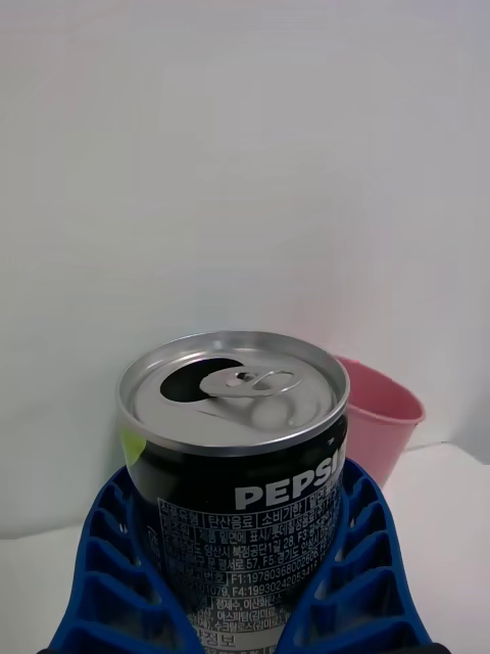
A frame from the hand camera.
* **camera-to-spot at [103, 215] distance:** 0.331 meters.
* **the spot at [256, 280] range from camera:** 0.441 meters.
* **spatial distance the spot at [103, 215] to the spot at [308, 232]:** 0.226 meters.
